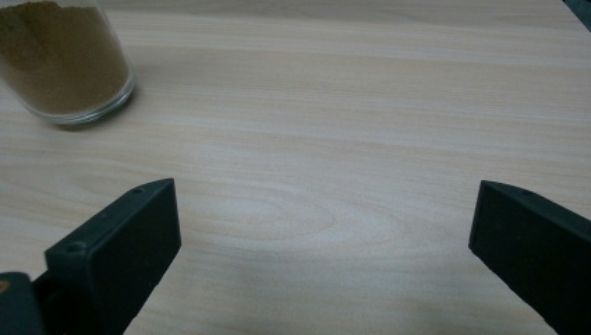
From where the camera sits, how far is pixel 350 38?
0.175 metres

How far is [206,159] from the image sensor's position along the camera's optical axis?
0.393ft

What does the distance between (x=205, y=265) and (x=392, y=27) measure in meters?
0.169

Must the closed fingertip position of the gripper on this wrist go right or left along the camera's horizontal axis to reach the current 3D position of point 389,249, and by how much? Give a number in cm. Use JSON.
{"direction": "right", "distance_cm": 2.0}

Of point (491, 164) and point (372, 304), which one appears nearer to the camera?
point (372, 304)

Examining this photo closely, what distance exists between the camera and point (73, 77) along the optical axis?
0.118 meters

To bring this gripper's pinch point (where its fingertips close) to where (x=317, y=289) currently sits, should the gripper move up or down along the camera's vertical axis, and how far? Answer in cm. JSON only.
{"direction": "down", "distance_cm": 2.9}

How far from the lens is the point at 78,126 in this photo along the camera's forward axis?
0.135 meters

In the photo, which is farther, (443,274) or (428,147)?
(428,147)

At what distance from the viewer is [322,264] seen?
0.300 ft

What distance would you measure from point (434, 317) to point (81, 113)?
150 millimetres

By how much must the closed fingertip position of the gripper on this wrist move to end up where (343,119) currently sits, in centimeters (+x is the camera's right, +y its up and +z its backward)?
(1.2, 2.7, -2.0)

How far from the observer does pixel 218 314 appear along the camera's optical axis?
3.29 inches

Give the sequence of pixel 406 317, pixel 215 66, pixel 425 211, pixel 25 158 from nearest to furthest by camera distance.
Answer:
pixel 406 317 → pixel 425 211 → pixel 25 158 → pixel 215 66

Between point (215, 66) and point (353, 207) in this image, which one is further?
point (215, 66)

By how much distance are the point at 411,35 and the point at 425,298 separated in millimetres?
148

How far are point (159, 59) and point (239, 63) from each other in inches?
1.82

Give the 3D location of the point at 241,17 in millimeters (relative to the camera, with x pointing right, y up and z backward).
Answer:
(-35, 98, -197)

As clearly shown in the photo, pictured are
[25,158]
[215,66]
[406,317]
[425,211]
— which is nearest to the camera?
[406,317]

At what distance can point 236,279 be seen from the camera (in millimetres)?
89

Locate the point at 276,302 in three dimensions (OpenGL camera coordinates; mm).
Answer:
(-5, -38, -85)

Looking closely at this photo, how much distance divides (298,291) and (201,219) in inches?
1.59

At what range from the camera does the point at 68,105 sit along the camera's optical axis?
12.4 cm

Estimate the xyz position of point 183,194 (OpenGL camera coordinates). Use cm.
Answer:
(-4.0, -1.0, -11.0)

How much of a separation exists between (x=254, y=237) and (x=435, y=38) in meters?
0.154

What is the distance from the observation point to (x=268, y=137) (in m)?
0.126

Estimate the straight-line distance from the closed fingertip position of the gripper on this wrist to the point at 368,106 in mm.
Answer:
48
